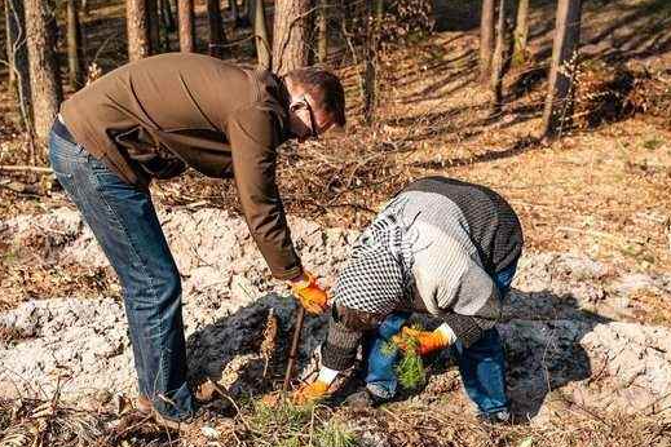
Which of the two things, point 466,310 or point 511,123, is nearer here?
point 466,310

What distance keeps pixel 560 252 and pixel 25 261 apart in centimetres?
369

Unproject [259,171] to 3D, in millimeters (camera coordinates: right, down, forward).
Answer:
(-275, -188, 2466)

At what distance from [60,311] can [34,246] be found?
1.08 m

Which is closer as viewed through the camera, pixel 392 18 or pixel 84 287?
pixel 84 287

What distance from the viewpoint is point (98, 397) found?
3.23 meters

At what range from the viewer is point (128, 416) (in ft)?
9.69

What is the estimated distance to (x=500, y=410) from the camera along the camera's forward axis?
3.30 m

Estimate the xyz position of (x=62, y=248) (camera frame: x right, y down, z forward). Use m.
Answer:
(-1.82, 0.17, 4.52)

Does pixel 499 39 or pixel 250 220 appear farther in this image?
pixel 499 39

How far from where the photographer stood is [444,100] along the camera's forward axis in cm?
1053

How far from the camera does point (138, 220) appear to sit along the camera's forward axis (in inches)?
104

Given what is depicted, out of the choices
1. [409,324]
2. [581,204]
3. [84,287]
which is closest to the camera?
[409,324]

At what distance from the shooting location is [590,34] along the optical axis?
14.1 metres

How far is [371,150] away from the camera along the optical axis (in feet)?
20.0

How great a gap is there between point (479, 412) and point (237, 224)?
2.06 m

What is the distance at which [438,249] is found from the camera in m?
2.77

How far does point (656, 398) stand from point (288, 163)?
3.28 m

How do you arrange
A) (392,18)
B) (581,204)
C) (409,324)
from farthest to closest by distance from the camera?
(392,18) → (581,204) → (409,324)

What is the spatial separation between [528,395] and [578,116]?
5532mm

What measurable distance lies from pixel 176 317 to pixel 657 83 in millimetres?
7982

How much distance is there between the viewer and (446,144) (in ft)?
26.9

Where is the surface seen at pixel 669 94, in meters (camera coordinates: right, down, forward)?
(4.13, -1.59, 8.69)
